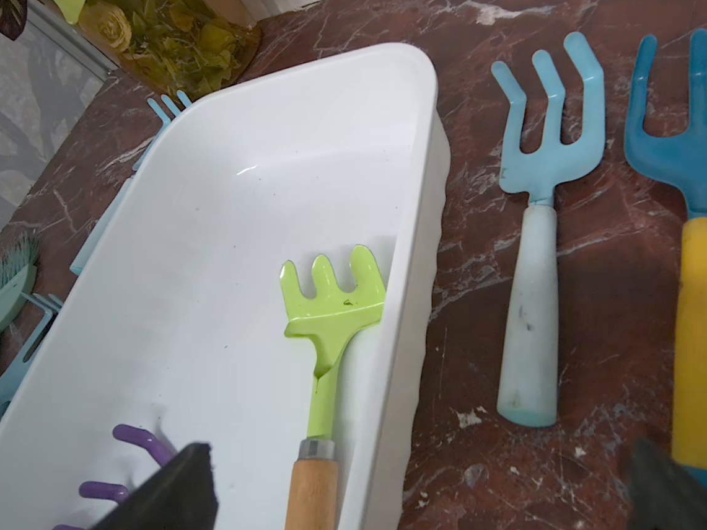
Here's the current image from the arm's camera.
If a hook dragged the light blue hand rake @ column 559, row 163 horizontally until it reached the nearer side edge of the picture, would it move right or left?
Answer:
right
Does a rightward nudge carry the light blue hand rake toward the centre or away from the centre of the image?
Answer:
away from the centre
